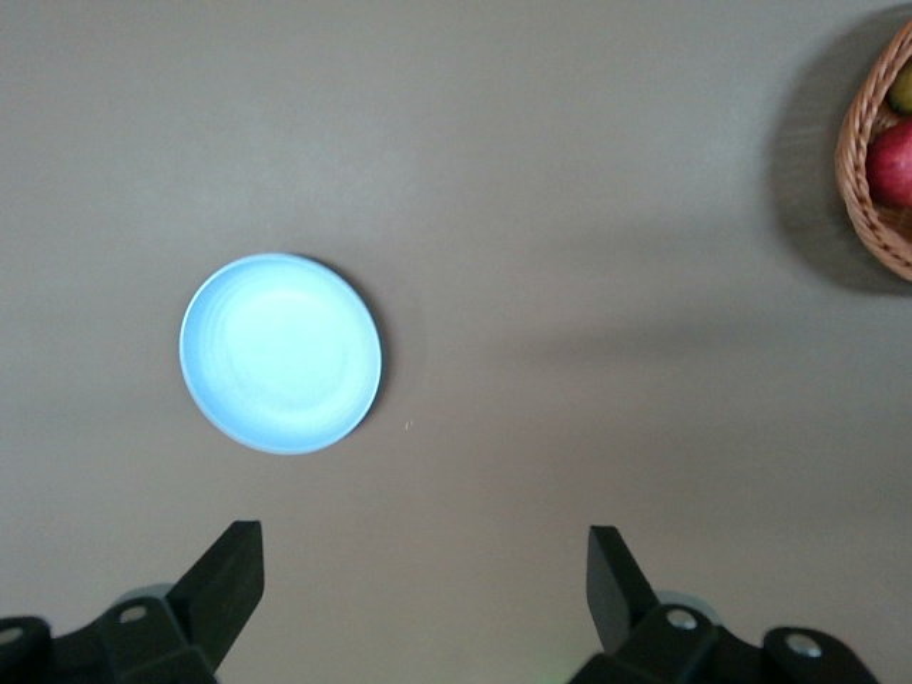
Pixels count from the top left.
To land the fingertips on the blue plate at <282, 352>, translate the gripper 169mm left, 23mm up and 393mm forward.
